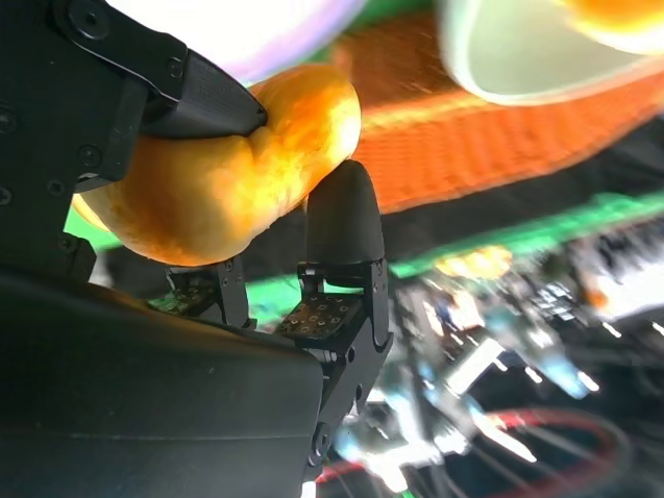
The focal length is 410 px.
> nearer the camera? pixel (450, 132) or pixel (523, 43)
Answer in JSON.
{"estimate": "pixel (523, 43)"}
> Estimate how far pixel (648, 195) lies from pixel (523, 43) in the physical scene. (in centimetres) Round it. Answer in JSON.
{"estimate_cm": 95}
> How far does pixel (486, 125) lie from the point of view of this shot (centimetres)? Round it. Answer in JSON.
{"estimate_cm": 40}
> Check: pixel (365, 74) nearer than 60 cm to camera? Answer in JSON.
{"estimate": true}
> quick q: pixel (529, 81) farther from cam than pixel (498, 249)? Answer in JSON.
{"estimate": false}
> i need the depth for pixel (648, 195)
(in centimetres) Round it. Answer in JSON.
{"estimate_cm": 94}
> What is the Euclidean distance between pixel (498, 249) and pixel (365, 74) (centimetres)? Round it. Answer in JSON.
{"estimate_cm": 82}
